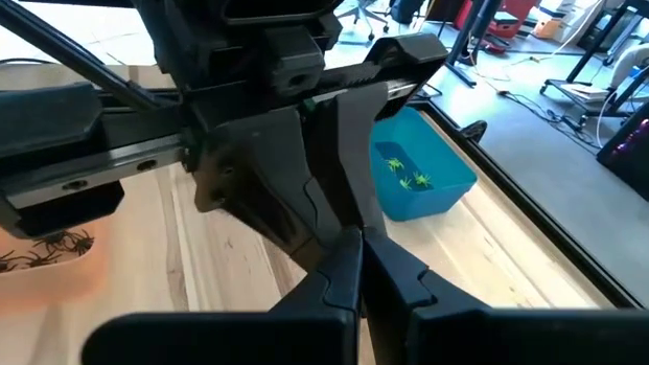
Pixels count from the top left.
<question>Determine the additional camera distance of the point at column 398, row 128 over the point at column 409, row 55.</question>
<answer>I'd say 438 millimetres.</answer>
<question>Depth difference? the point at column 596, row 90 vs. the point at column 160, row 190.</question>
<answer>Around 2778 millimetres, I think.</answer>
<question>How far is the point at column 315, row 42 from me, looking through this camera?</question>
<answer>It's 128 millimetres away.</answer>
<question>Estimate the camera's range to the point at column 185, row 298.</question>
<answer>It's about 333 millimetres away.</answer>
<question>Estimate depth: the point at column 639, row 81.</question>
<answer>2899 millimetres, roughly.</answer>
